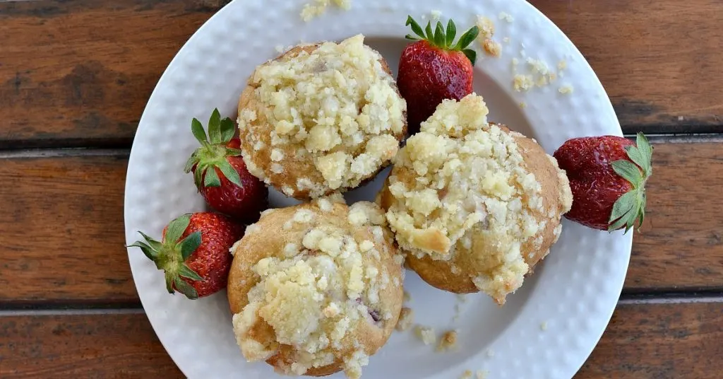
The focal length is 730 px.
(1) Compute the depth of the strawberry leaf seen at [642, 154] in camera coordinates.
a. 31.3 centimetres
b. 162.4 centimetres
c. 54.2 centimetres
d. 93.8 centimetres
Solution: a
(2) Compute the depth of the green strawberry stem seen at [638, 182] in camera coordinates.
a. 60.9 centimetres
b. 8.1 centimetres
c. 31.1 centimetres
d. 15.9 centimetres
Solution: c
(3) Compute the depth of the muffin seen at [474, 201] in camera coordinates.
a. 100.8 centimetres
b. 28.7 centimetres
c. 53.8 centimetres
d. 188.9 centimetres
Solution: b
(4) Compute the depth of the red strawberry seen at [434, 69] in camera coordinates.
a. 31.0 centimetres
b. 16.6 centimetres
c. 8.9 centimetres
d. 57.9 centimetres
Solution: a
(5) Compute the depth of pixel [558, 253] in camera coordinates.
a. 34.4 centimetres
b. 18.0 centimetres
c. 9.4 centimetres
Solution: a
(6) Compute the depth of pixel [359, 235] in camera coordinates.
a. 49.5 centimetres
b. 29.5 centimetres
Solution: b
